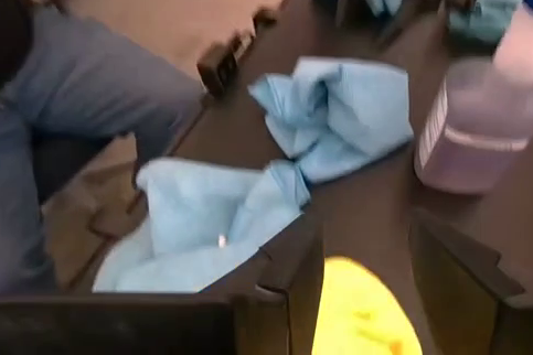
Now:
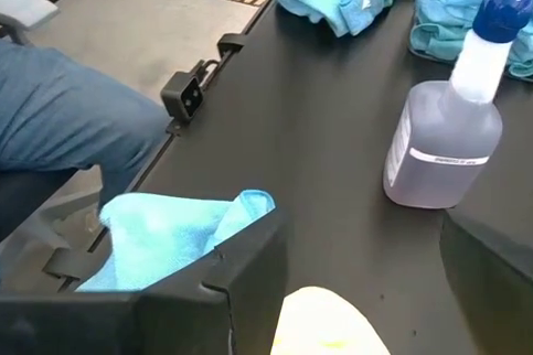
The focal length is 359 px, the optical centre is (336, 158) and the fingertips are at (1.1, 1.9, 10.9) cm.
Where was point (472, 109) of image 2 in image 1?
[515, 91]
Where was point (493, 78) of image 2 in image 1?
out of view
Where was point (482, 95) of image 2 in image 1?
[527, 75]
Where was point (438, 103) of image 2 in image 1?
[478, 83]
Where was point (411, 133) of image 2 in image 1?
[447, 114]
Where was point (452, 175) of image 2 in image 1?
[487, 160]
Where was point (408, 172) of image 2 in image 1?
[441, 155]
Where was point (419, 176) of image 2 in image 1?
[453, 160]
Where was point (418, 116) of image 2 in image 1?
[456, 96]
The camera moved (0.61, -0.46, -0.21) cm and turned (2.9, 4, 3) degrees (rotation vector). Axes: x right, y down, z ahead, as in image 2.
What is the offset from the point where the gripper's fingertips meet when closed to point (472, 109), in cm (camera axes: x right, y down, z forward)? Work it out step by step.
Match in image 1: (515, 91)
Lens distortion: small
Without the rotation = (515, 91) rotated by (-2.9, -4, -3) degrees = (480, 103)
Shift in x = 480 - 472 = 8 px, too small to triangulate
Depth: about 30.3 cm
Right of the camera = (x - centre x) * depth / focal length = (472 - 336) * 30.3 / 359 = 11.5 cm
Down from the camera = (y - centre y) * depth / focal length = (109 - 158) * 30.3 / 359 = -4.1 cm
Offset = (right, down, depth) - fingertips = (11.5, -4.1, 30.3) - (1.1, 1.9, 10.9) = (10.4, -6.0, 19.4) cm
Between the fingers? no
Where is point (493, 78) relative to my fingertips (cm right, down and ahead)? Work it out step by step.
Match in image 1: out of view, so can't triangulate
Depth: about 28.2 cm
Right of the camera = (x - centre x) * depth / focal length = (493 - 336) * 28.2 / 359 = 12.3 cm
Down from the camera = (y - centre y) * depth / focal length = (78 - 158) * 28.2 / 359 = -6.3 cm
Offset = (right, down, depth) - fingertips = (12.3, -6.3, 28.2) - (1.1, 1.9, 10.9) = (11.2, -8.2, 17.3) cm
Between the fingers? no
